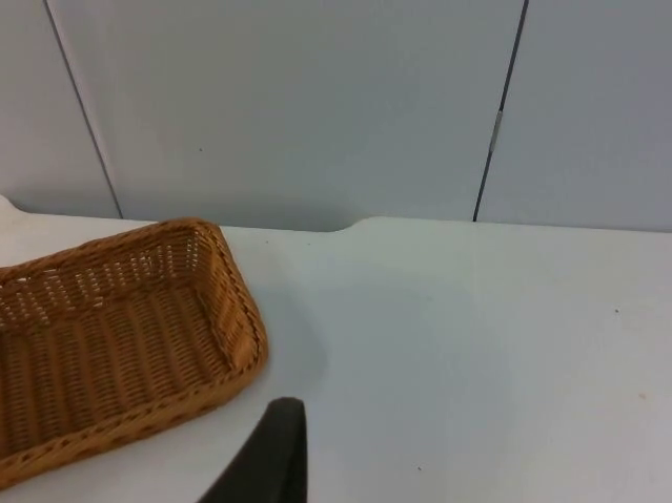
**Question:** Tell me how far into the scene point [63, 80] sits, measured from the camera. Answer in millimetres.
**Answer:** About 616 mm from the camera.

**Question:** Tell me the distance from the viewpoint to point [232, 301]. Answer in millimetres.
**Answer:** It's about 551 mm away.

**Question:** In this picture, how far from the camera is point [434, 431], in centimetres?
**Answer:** Maybe 52.3 cm.

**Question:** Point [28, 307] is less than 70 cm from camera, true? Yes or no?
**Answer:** yes

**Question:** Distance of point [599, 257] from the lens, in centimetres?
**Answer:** It's roughly 66.3 cm from the lens.

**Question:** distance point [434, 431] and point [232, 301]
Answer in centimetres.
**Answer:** Around 20.1 cm, point to point.

